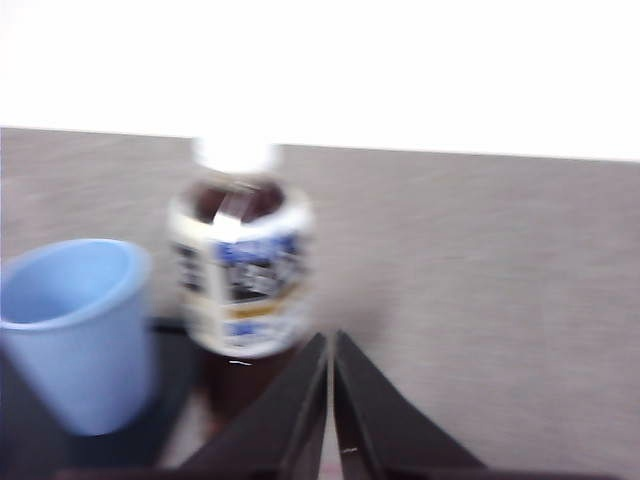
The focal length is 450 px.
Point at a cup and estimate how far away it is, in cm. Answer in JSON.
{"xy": [76, 339], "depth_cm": 23.8}
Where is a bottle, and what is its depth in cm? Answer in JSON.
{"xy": [241, 224], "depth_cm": 19.3}
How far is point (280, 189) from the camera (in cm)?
20.6
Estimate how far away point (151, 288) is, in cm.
42.5
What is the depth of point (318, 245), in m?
0.489
